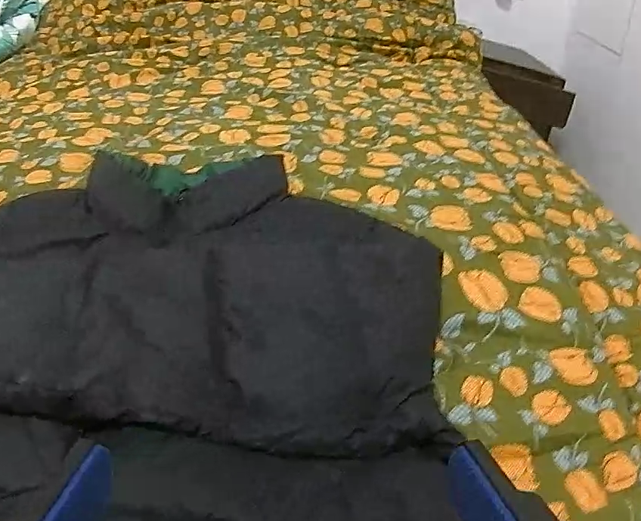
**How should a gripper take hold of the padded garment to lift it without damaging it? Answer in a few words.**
Gently pinch a fabric edge

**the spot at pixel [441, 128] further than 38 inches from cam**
No

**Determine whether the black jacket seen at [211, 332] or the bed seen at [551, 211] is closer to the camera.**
The black jacket

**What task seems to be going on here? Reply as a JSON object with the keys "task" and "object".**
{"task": "folding or arranging clothing", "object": "padded garment"}

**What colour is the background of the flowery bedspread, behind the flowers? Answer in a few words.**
Olive green

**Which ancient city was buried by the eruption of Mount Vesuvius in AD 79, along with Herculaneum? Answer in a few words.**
Pompeii

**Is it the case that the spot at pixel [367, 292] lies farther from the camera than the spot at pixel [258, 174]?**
No

